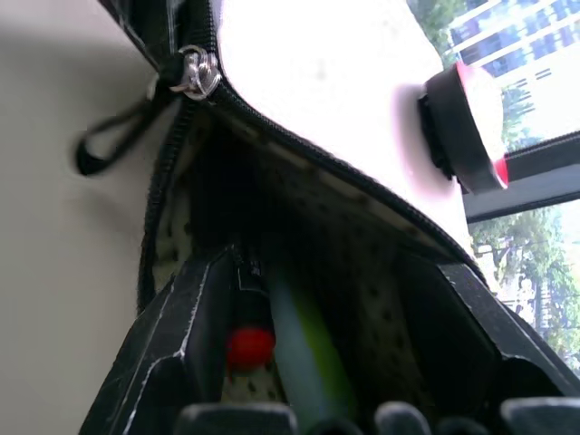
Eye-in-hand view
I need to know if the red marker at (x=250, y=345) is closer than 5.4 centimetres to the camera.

No.

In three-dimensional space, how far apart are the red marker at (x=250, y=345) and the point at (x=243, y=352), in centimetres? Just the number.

0.3

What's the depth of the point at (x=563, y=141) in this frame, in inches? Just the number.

31.1

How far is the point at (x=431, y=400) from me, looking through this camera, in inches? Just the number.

3.2

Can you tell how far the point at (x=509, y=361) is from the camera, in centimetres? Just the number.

5.8

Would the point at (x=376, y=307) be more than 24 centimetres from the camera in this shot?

No.

